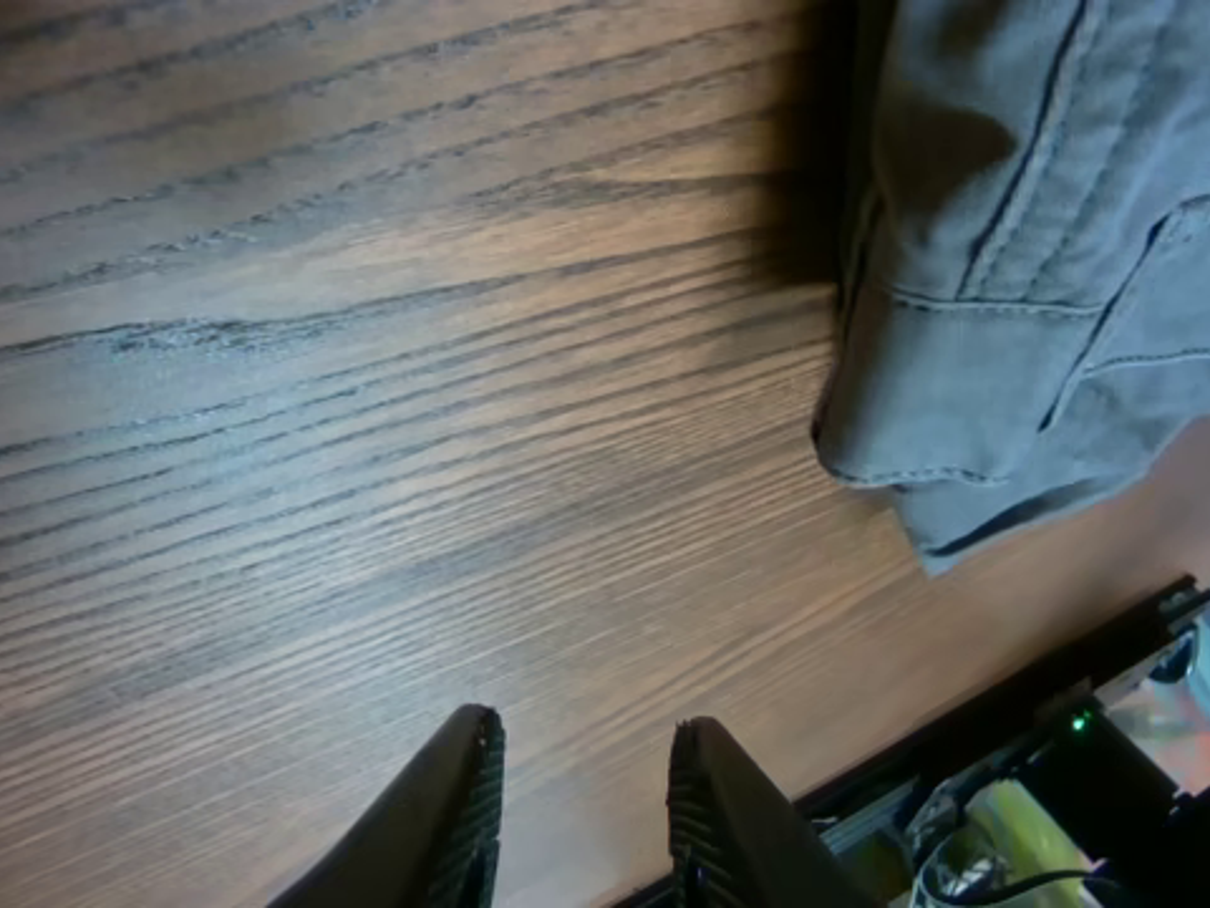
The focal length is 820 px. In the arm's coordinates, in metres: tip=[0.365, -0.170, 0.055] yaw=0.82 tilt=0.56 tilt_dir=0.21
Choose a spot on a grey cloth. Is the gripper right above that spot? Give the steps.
Grey cloth: pixel (1012, 314)
Going straight down, the gripper lands at: (410, 419)
Offset right in the picture ≈ 0.100 m
Offset up in the picture ≈ 0.010 m
Picture right, in the arm's axes = (cos(yaw), sin(yaw)) = (cos(0.82), sin(0.82)) = (0.682, 0.731)
Picture up, in the arm's axes = (-sin(yaw), cos(yaw)) = (-0.731, 0.682)
Move = offset right × picture right + offset up × picture up = 0.100 × (0.682, 0.731) + 0.010 × (-0.731, 0.682) = (0.061, 0.080) m
New position = tip + move = (0.365, -0.170) + (0.061, 0.080) = (0.426, -0.090) m
Length of the move = √(0.061² + 0.080²) = 0.101 m
Lined up (within 0.02 m)? 0.101 ≥ 0.02, so no
